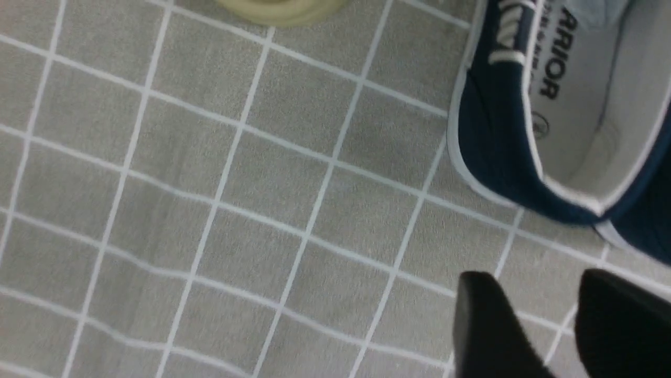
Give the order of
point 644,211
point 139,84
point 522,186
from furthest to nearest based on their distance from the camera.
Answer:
point 139,84, point 644,211, point 522,186

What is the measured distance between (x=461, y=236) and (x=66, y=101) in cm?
20.8

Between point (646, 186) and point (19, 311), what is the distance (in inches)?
11.96

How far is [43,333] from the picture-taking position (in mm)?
256

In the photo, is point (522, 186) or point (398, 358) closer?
point (522, 186)

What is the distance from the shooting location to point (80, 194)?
0.794ft

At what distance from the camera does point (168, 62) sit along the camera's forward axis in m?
0.232

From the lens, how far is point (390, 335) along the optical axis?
254 millimetres

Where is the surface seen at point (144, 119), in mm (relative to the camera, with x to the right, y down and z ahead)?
(-95, -36, 236)

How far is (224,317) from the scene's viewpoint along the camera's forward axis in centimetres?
25.2

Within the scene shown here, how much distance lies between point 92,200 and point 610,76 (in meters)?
0.263

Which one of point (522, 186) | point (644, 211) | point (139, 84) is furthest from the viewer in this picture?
point (139, 84)

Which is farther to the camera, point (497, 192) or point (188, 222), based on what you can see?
point (188, 222)

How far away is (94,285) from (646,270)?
287mm

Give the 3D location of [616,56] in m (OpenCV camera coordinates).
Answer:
(0.133, -0.065, 0.226)

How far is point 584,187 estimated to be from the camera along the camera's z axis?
17.6 centimetres

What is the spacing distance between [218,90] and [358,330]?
14.3 cm

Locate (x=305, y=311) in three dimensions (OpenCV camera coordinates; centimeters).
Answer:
(-1.6, 6.3, 25.2)

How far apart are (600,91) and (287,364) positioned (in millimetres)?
212

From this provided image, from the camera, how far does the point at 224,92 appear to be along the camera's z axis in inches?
9.19

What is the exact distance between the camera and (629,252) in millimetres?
244

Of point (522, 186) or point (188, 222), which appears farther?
point (188, 222)

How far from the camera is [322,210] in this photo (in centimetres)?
24.2
